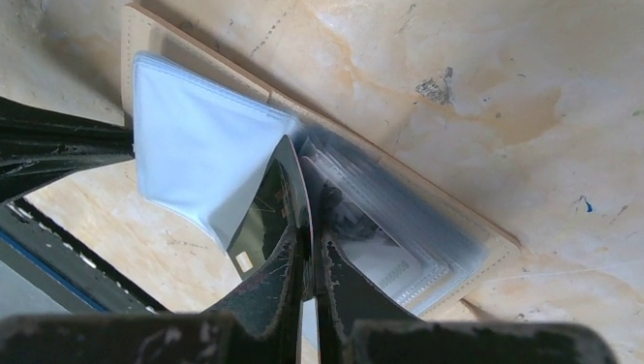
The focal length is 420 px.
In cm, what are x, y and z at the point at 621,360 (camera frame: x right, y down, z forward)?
(11.3, 6.8, 15.8)

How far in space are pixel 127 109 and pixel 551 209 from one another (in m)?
0.17

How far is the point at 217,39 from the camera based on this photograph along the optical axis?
0.14 m

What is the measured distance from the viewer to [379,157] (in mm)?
143

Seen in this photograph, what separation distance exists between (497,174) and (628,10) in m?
0.06

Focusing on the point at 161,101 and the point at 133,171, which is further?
the point at 133,171

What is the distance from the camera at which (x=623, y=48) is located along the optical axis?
0.10 meters

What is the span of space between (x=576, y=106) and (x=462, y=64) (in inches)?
1.24

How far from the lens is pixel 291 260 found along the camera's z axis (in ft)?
0.34

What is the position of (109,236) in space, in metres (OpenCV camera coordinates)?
(-0.139, 0.036, 0.273)

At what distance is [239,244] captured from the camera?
0.607ft

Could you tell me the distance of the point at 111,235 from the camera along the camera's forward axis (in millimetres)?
270

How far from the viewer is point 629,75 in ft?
0.33

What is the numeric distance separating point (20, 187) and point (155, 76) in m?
0.09

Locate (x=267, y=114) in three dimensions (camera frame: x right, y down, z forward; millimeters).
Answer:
(-19, -23, 143)

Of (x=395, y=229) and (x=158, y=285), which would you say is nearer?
(x=395, y=229)

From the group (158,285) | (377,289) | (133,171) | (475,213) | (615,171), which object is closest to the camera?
(377,289)

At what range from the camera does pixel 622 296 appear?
0.14m

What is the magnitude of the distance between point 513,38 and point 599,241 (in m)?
0.07

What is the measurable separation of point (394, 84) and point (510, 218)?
0.194ft

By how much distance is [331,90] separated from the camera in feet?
0.45

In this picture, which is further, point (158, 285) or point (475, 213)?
point (158, 285)

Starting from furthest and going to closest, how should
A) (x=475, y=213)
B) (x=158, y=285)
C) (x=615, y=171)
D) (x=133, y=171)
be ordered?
1. (x=158, y=285)
2. (x=133, y=171)
3. (x=475, y=213)
4. (x=615, y=171)
